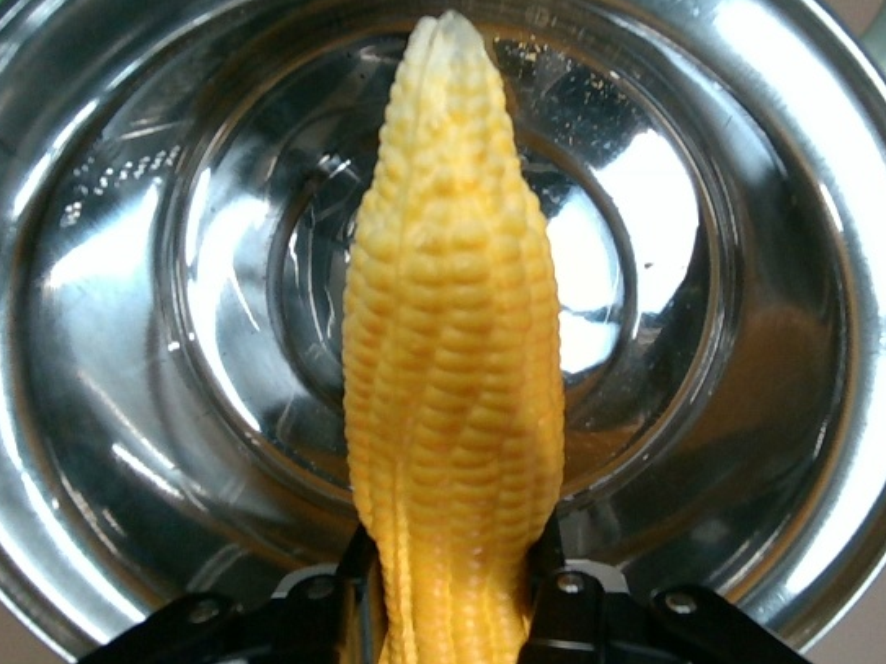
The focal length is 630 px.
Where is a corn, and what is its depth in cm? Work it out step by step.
Position in the image: (451, 366)
Opposite edges: (343, 351), (558, 351)
Apparent span = 558 - 343 = 215 px
True span ≈ 4.1 cm
Depth = focal length · true span / apparent span = 630 · 4.1 / 215 = 12.0 cm
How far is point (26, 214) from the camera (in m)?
0.133
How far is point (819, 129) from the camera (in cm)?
12.7
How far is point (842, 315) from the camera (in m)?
0.151
